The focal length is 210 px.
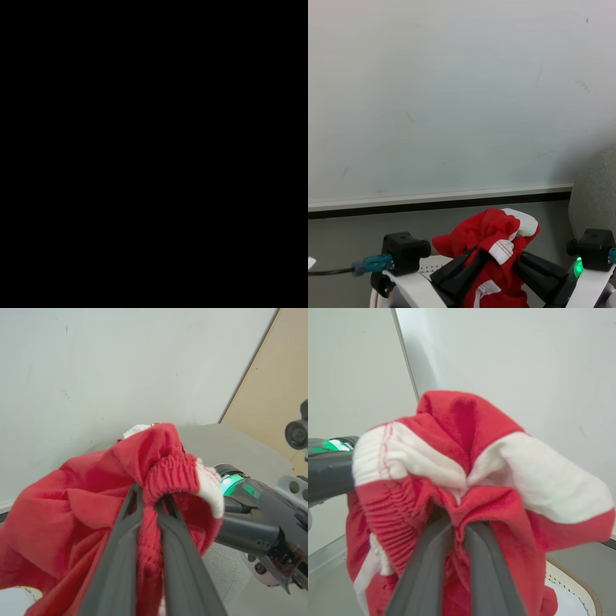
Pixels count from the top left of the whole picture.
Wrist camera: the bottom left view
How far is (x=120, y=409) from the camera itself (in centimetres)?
80.6

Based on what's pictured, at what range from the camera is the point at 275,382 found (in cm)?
114.1

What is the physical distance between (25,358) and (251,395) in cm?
116.1

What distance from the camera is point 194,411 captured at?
130.2cm

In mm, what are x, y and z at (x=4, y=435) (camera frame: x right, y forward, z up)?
(-387, 520, 70)

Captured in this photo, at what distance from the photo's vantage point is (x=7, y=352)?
0.443m

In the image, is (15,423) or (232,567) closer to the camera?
(232,567)

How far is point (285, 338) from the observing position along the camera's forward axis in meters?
1.088

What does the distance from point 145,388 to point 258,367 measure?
739 millimetres

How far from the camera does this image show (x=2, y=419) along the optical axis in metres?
0.498

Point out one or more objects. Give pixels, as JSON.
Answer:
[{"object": "red-and-white garment", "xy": [62, 522]}]

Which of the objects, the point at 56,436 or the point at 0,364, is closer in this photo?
the point at 0,364

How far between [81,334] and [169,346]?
0.397 metres

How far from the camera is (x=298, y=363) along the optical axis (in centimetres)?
105.3

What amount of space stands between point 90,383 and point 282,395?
99.8 centimetres

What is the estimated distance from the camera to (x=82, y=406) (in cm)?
66.9

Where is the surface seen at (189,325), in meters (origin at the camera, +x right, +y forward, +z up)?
(0.142, 0.857, 0.546)

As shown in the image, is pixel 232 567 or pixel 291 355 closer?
pixel 232 567
